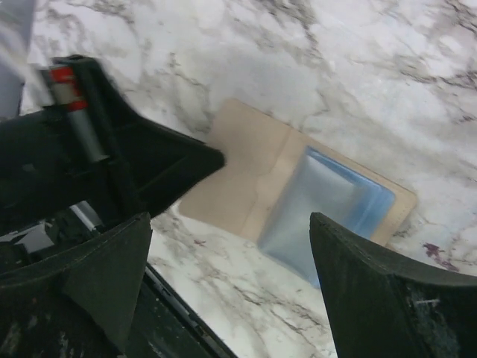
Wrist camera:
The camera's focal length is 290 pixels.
what depth is the tan card at <235, 199> at
[A] 890 mm
[B] 267 mm
[C] 487 mm
-> [B] 267 mm
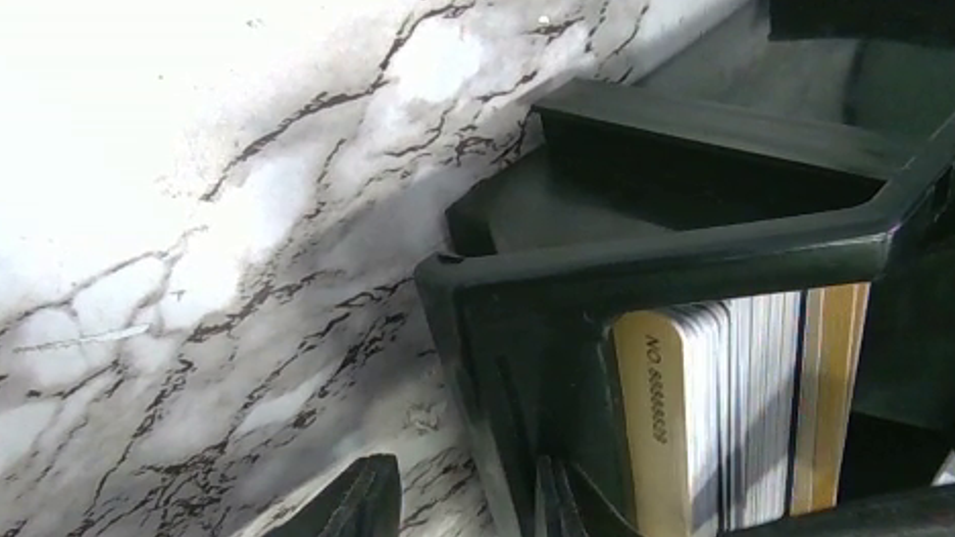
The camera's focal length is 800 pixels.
what depth is the card holder at <796, 152> at
[A] 233 mm
[B] 130 mm
-> [B] 130 mm
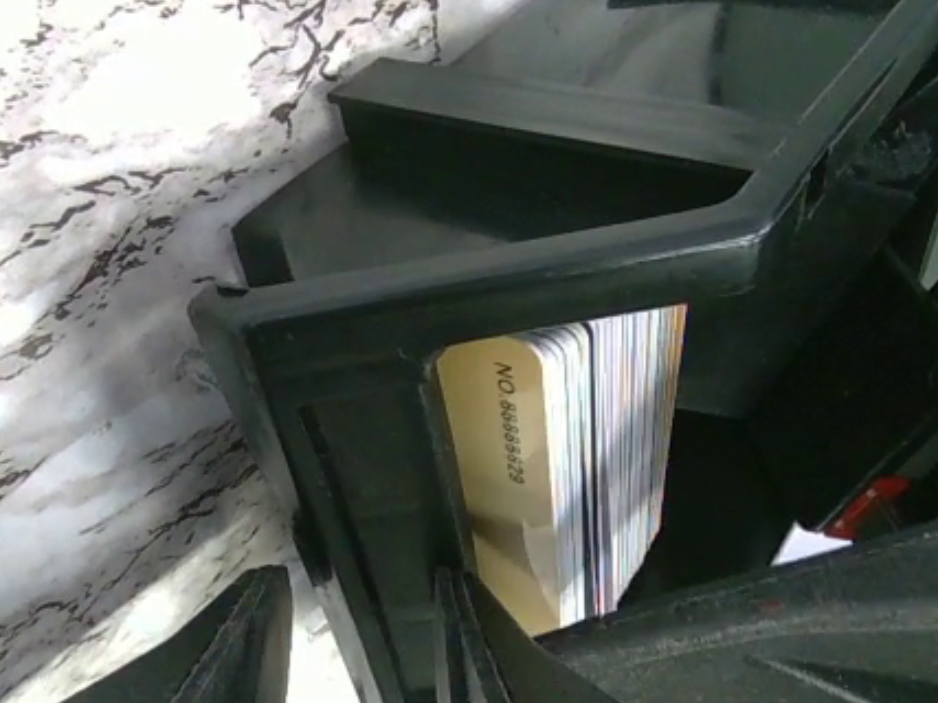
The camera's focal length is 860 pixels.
what depth is the card holder at <712, 152> at
[A] 110 mm
[B] 64 mm
-> [A] 110 mm
